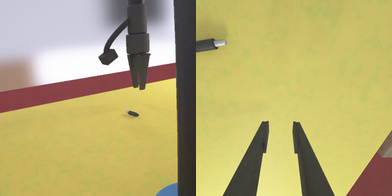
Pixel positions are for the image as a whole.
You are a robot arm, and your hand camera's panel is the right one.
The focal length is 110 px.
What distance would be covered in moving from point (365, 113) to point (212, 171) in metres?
0.292

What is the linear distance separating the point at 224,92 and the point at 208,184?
0.797 feet

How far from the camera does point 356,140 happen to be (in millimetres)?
194

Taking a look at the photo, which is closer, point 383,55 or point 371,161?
point 383,55

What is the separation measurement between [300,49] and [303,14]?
1.15 inches

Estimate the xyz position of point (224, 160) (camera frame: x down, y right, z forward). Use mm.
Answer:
(115, -129, 190)

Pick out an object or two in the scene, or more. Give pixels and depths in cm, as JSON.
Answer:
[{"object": "plug", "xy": [204, 45], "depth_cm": 9.3}]

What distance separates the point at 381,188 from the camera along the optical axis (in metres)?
2.056

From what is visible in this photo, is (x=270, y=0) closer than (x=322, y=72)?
Yes

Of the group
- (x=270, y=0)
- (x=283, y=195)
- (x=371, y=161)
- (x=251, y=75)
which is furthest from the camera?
(x=371, y=161)

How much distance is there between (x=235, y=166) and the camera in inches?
7.93

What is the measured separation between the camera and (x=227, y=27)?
0.096 m

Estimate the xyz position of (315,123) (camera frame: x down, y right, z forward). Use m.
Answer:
(0.037, 0.030, 0.166)

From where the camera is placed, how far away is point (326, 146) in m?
0.194

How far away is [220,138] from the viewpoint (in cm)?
16.2

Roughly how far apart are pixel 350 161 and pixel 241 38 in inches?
10.51

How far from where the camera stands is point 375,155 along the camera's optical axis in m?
1.548

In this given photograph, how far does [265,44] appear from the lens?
10.7 centimetres
